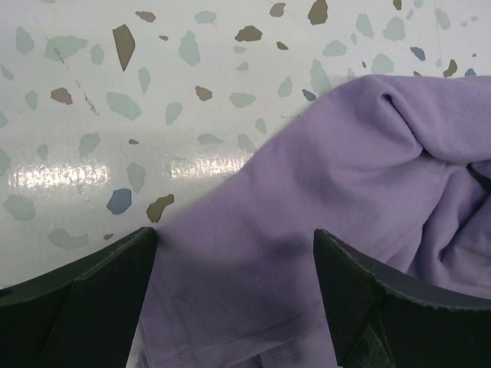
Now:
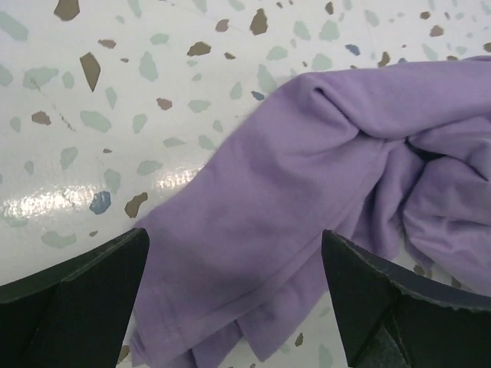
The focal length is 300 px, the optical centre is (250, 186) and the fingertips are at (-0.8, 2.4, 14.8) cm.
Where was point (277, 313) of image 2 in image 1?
[307, 353]
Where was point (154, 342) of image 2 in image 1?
out of view
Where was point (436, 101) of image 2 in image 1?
out of view
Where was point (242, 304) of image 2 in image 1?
[268, 337]
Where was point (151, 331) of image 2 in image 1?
[161, 358]
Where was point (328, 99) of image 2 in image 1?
[396, 109]
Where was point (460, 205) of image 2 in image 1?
out of view
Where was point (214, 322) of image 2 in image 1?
[234, 353]
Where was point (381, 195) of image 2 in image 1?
[435, 224]
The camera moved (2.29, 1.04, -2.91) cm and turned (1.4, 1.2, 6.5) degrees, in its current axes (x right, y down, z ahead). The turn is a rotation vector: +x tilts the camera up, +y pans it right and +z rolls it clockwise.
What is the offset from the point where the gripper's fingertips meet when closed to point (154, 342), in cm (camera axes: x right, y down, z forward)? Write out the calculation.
Match in image 1: out of view, so can't triangulate
Depth ≈ 17.8 cm
Right of the camera ≈ -5.8 cm
Down from the camera ≈ 9.4 cm
From the fingertips = (right, down, depth) - fingertips = (-5.8, 9.4, 17.8) - (-0.8, 2.4, 14.8) = (-5.0, 7.0, 3.0) cm
Between the fingers? no
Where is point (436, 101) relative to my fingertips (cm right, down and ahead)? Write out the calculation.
Match in image 1: out of view, so can't triangulate
Depth ≈ 21.7 cm
Right of the camera ≈ 13.6 cm
Down from the camera ≈ -6.2 cm
From the fingertips = (right, down, depth) - fingertips = (13.6, -6.2, 21.7) - (-0.8, 2.4, 14.8) = (14.4, -8.6, 6.9) cm
Between the fingers? no
